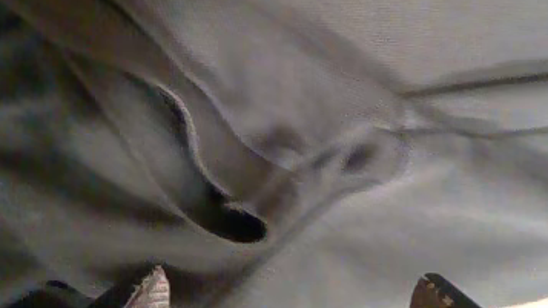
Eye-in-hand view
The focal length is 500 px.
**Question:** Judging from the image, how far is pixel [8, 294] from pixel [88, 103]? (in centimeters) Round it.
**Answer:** 7 centimeters.

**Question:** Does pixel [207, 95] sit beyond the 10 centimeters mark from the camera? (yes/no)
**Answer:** Yes.

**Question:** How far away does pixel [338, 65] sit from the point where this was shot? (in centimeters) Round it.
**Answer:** 16 centimeters.

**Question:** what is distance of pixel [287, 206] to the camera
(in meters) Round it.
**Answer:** 0.17 meters.

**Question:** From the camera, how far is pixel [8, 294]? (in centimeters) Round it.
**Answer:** 17 centimeters.

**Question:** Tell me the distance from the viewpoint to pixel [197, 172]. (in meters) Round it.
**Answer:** 0.16 meters.

